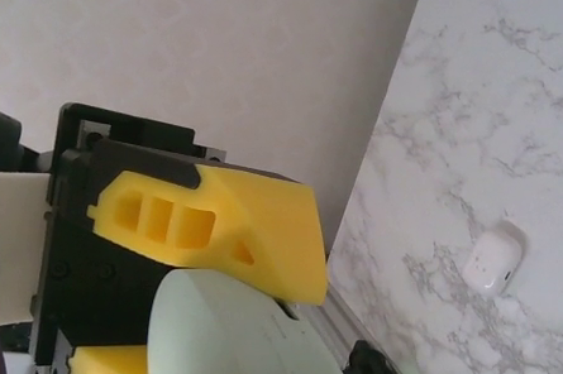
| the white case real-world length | 6.1 centimetres. |
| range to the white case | 44.6 centimetres. |
